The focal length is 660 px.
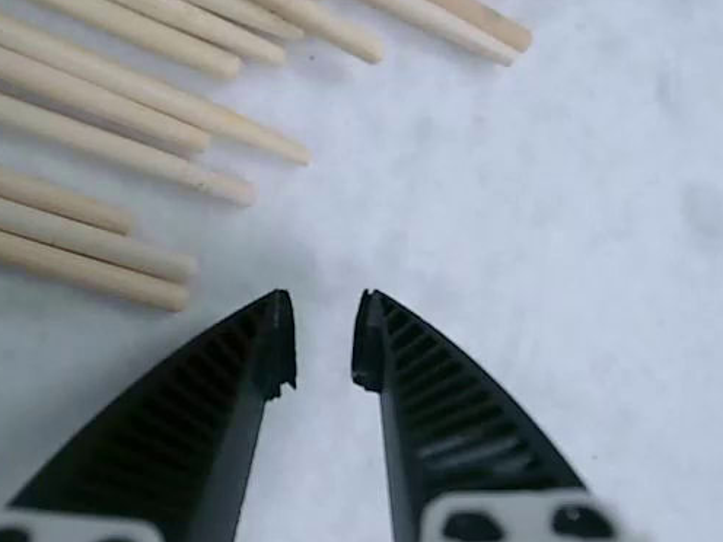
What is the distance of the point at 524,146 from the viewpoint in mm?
164

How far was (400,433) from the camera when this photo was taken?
9.7 cm

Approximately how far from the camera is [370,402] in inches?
6.05

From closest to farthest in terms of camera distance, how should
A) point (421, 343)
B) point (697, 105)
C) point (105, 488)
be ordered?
point (105, 488), point (421, 343), point (697, 105)

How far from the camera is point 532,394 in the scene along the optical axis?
0.167 m

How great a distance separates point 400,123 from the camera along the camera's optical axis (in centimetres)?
15.4

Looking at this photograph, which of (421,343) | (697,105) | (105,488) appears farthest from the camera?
(697,105)

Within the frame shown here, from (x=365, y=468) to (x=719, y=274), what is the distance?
0.362ft

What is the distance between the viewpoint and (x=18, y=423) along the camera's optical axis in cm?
13.1

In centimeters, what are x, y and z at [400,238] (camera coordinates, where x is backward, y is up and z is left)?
(-15.5, 0.8, -0.9)

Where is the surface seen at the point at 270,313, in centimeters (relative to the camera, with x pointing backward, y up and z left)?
(-12.5, -0.8, 1.7)

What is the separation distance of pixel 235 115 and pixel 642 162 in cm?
10.7

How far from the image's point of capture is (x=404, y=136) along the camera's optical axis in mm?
154

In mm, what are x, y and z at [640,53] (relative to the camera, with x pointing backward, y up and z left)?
(-172, 57, -73)

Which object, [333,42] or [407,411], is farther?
[333,42]

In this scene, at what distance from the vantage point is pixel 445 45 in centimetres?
15.7

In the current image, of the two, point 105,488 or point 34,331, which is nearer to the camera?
point 105,488

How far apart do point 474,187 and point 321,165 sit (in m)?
0.039

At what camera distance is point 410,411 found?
0.101 metres

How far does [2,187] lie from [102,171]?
0.74 inches

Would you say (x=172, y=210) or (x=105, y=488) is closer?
(x=105, y=488)

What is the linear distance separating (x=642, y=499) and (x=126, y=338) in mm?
137

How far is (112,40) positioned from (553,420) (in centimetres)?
13.6
